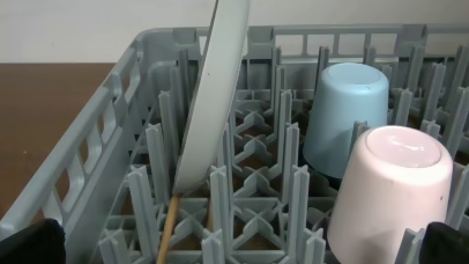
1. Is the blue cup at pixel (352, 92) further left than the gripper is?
nope
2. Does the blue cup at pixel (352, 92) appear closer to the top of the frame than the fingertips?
yep
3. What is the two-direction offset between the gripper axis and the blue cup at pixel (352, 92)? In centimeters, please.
9 cm right / 5 cm down
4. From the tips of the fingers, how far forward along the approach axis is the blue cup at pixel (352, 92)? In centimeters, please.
20 cm
